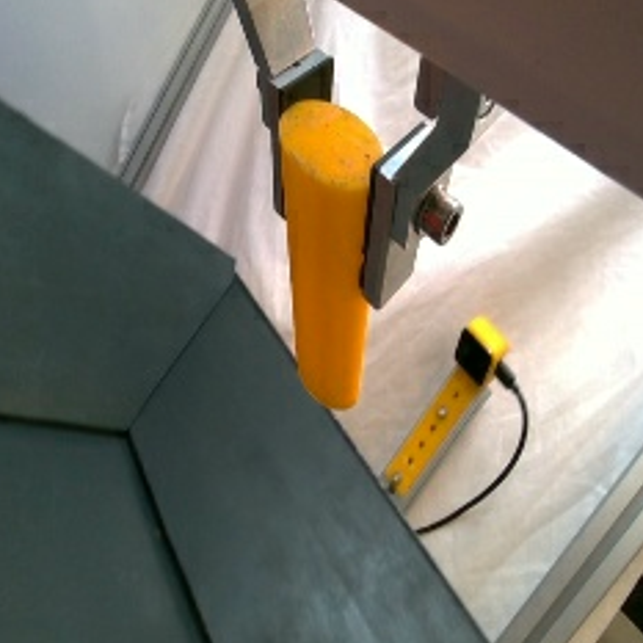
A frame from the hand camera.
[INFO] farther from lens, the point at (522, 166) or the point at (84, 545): the point at (522, 166)
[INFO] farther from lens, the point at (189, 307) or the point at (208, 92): the point at (208, 92)
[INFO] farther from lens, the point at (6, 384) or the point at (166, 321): the point at (166, 321)
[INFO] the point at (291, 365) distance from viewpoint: 21 inches
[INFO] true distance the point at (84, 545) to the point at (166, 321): 9 inches
